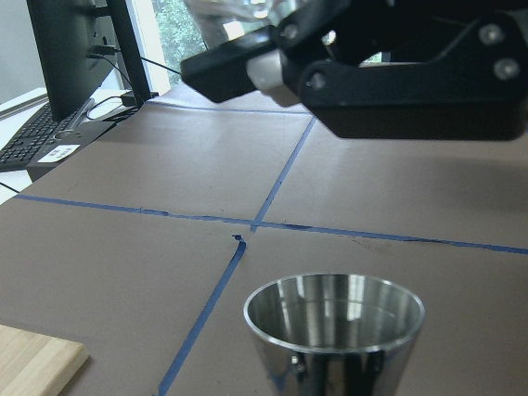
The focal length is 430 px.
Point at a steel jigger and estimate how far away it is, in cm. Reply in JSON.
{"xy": [310, 357], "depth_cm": 19.1}
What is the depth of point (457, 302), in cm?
44.5
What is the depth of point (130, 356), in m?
0.410
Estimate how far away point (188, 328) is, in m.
0.435
